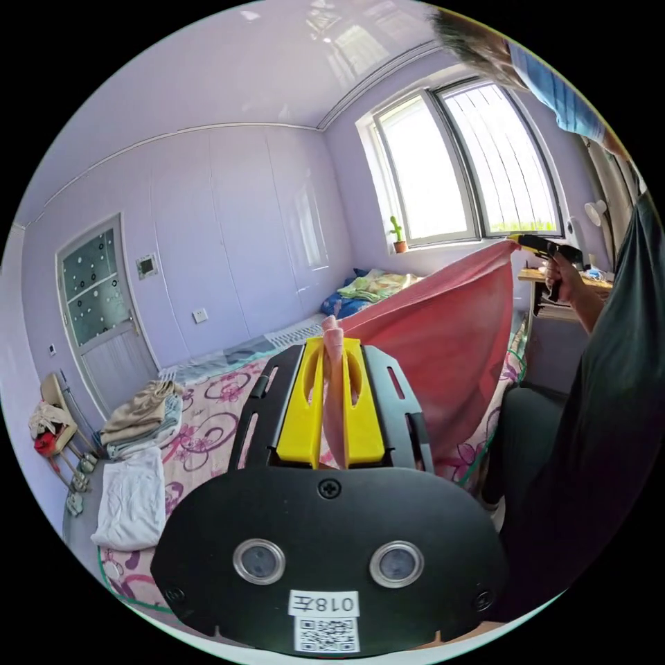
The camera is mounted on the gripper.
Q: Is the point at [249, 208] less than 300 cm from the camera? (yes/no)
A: yes
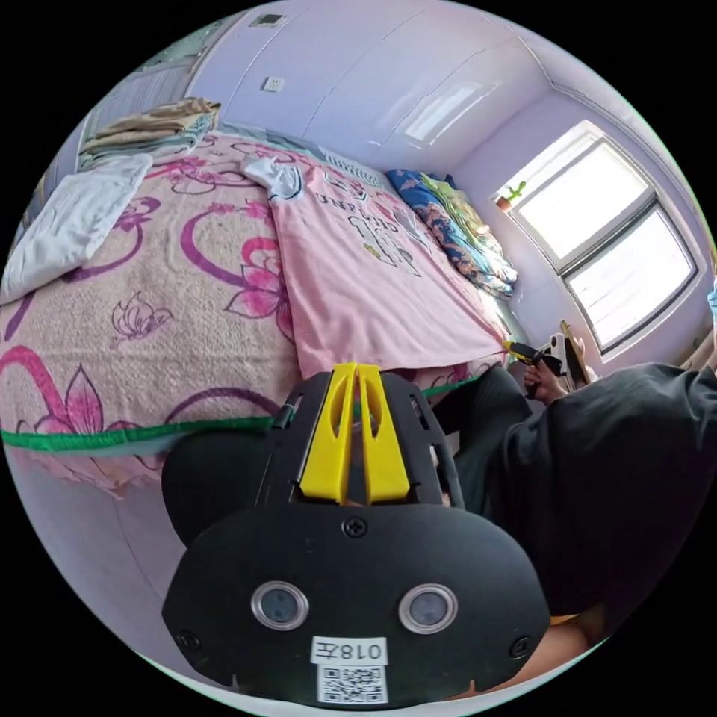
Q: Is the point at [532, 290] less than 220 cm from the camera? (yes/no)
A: yes
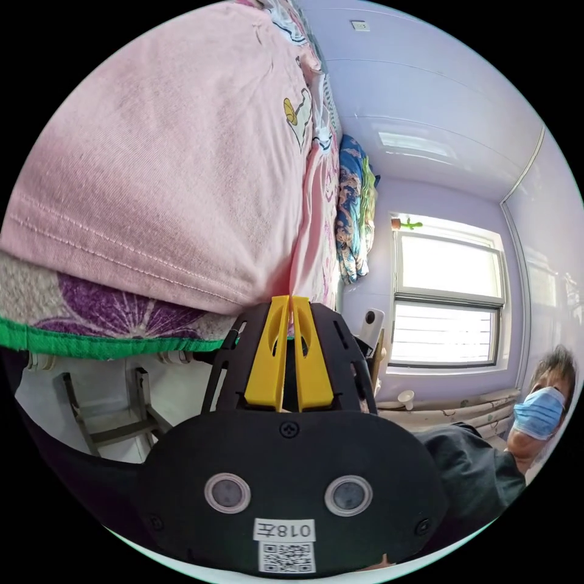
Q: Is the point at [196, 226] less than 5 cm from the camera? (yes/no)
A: no
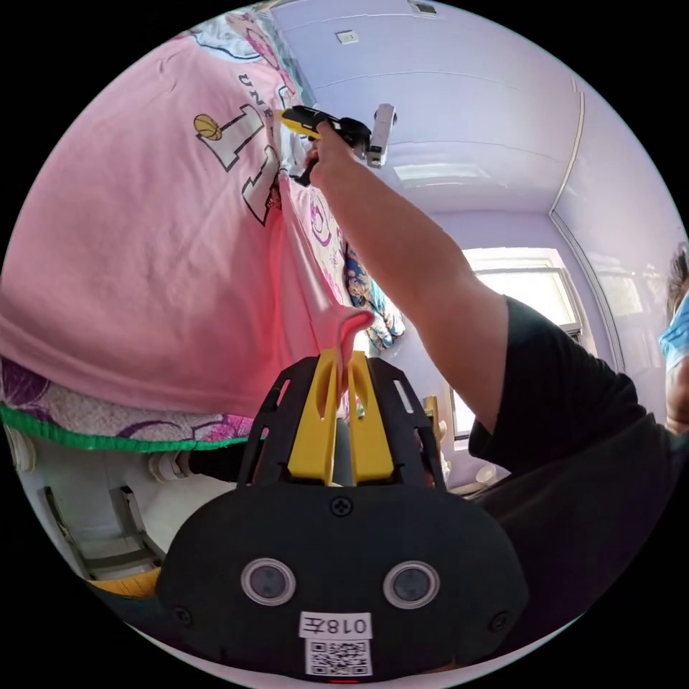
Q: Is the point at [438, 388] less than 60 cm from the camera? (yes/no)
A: no
